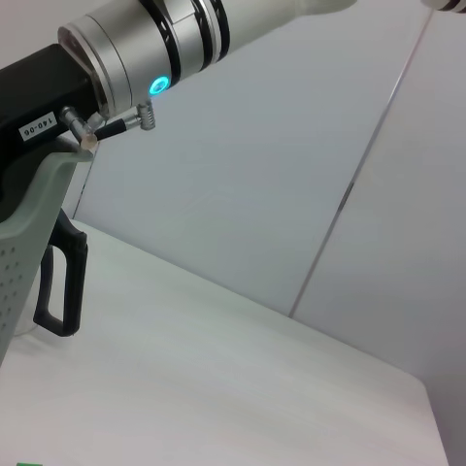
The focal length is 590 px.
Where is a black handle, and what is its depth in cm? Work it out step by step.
Location: (68, 238)
Opposite edges: (55, 333), (70, 222)
Span in pixels = sqrt((70 - 55)^2 + (333 - 222)^2) = 112 px
Real span: about 9.9 cm
Distance = focal length * real span / span in pixels = 590 * 9.9 / 112 = 52.2 cm
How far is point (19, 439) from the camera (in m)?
0.39
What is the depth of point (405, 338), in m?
0.85
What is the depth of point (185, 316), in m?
0.73
